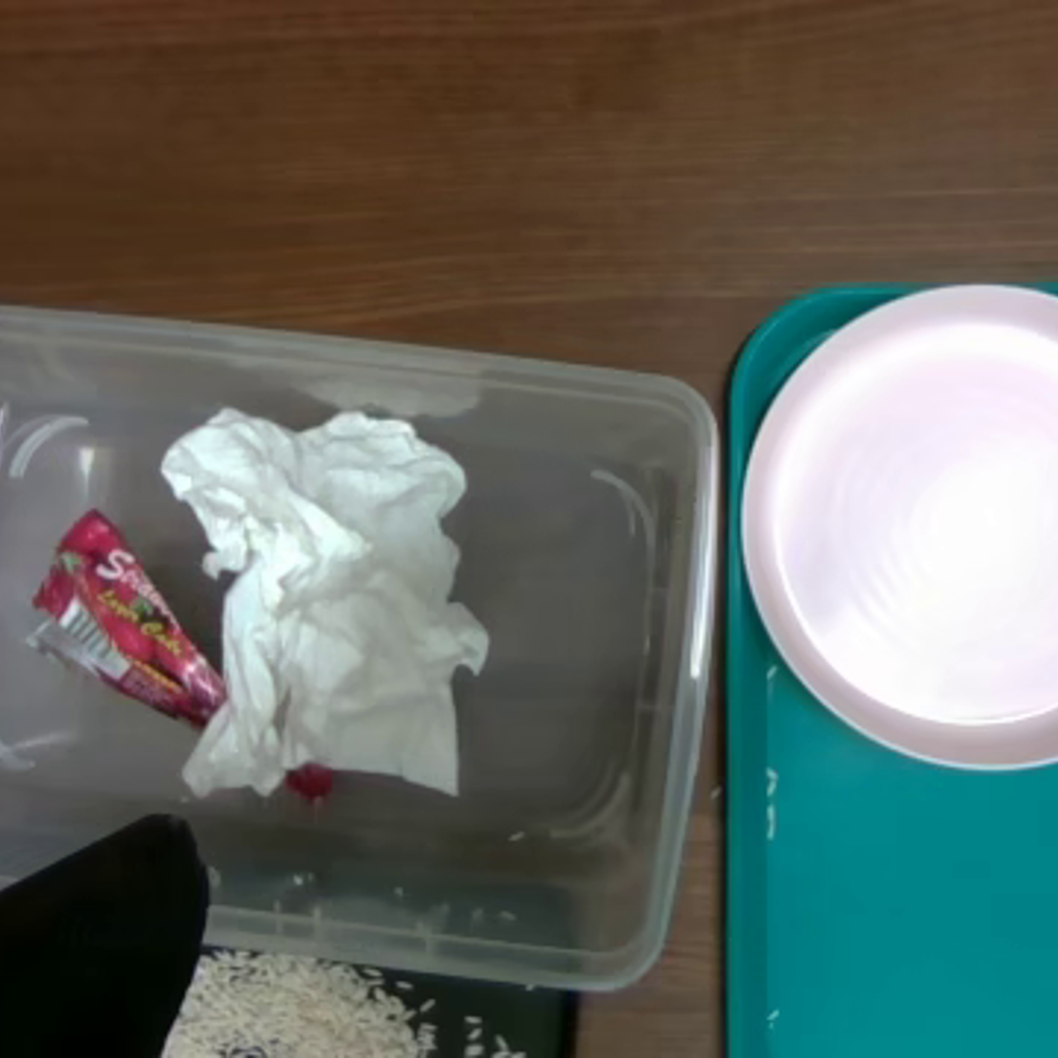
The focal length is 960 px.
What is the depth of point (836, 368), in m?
0.382
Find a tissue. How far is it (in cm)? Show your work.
Pixel: (318, 501)
Edge pixels: (316, 430), (339, 767)
Apparent span = √((339 - 316)² + (767 - 430)²) = 338 px
Physical span ≈ 12.5 cm
Distance from the camera = focal length × physical span / apparent span = 960 × 12.5 / 338 = 35.5 cm
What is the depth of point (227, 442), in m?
0.334
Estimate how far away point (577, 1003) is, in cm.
37.3
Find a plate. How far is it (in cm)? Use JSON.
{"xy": [991, 527], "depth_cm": 38.4}
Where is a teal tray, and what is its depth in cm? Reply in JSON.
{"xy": [918, 894], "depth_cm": 37.2}
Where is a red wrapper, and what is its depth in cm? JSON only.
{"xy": [110, 630], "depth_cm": 35.2}
